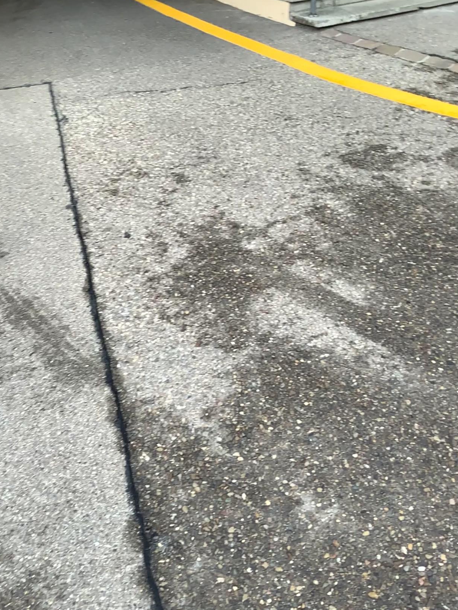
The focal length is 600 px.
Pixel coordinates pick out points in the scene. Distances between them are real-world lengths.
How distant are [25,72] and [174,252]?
2642 millimetres

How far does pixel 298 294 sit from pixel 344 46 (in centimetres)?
298

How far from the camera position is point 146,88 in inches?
153

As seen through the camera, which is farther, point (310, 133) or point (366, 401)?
point (310, 133)

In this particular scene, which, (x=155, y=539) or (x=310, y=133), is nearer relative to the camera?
(x=155, y=539)

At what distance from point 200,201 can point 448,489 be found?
1675mm

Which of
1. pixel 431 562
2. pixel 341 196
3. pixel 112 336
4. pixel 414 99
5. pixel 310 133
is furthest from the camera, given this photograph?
pixel 414 99

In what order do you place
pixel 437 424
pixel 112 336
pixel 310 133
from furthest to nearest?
pixel 310 133
pixel 112 336
pixel 437 424

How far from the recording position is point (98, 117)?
3.56 m

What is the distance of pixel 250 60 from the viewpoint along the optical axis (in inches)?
167

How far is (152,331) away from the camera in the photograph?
2.09 m

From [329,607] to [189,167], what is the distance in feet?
7.18

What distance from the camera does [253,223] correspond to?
2586mm

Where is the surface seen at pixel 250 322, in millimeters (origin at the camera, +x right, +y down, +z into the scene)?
(77, 62, 2107)

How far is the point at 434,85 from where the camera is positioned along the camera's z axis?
371 cm

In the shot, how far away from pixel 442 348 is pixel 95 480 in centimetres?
115

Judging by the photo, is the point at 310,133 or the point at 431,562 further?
the point at 310,133

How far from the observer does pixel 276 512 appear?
1555mm

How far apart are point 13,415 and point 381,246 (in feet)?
4.95

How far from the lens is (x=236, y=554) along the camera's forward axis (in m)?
1.48

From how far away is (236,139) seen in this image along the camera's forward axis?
3241mm

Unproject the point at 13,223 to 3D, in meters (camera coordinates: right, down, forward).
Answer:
(-0.98, -0.37, 2.69)

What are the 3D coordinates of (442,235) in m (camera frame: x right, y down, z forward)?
(0.87, -0.28, 2.44)
